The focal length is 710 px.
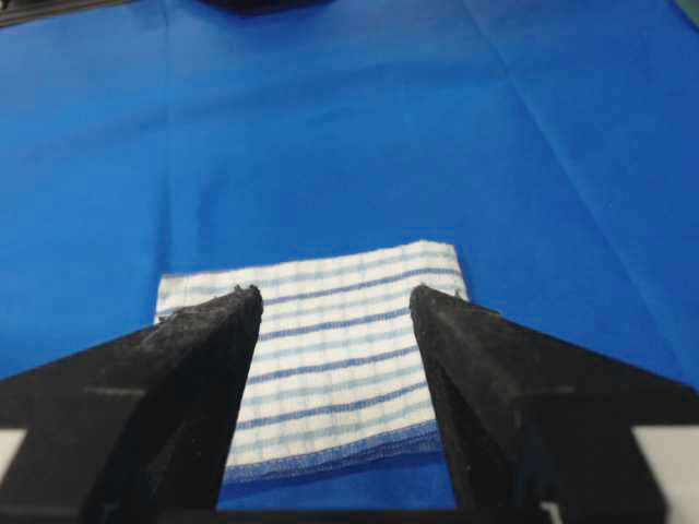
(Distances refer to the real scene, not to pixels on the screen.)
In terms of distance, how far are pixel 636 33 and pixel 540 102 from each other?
128 millimetres

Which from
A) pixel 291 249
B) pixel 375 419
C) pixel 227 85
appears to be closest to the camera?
pixel 375 419

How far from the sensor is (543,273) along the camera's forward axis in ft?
1.378

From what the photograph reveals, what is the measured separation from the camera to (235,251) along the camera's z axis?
46.3 centimetres

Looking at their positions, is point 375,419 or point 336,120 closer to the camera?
point 375,419

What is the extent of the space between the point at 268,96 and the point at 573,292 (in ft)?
1.016

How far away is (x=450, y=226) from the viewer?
0.457 meters

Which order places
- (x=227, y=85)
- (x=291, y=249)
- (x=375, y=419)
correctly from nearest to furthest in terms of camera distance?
(x=375, y=419) < (x=291, y=249) < (x=227, y=85)

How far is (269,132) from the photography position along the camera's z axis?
553 mm

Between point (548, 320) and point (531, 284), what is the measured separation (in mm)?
28

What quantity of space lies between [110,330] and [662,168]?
0.370 m

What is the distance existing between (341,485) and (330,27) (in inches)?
17.97

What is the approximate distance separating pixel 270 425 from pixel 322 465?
0.037 metres

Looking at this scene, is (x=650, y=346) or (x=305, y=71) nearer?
(x=650, y=346)

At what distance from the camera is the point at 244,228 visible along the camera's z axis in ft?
1.569

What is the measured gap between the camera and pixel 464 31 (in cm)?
62.6

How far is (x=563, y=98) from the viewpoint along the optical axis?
0.539m

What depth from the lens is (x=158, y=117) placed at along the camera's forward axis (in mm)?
586

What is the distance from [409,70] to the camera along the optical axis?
0.592m

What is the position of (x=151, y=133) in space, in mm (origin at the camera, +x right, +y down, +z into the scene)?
(-156, -112, 571)

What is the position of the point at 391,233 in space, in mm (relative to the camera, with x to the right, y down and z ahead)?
(30, -25, 459)

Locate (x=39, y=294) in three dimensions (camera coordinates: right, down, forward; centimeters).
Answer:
(-19.7, 1.4, 45.8)

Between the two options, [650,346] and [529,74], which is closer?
[650,346]
